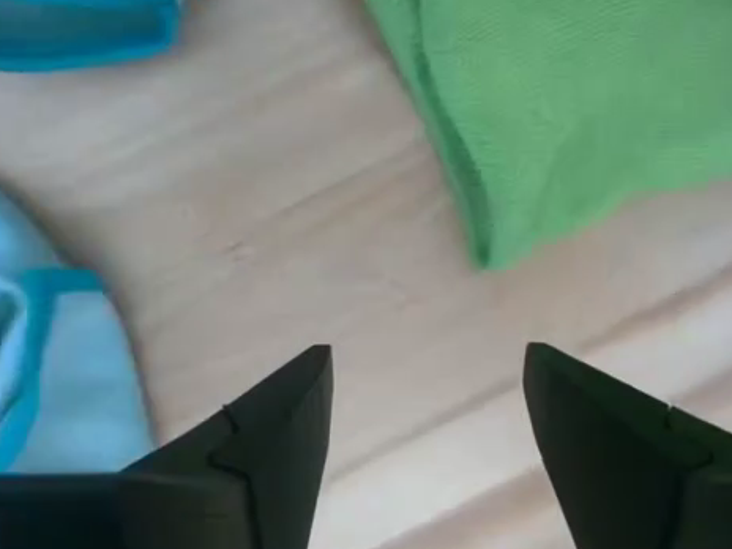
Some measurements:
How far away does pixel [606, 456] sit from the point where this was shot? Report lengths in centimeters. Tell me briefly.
Pixel [606, 456] has a depth from the camera of 7.3 centimeters.
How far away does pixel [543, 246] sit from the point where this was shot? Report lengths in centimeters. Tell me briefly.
Pixel [543, 246] has a depth from the camera of 16.8 centimeters.
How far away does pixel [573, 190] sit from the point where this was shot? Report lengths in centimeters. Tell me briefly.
Pixel [573, 190] has a depth from the camera of 15.9 centimeters.
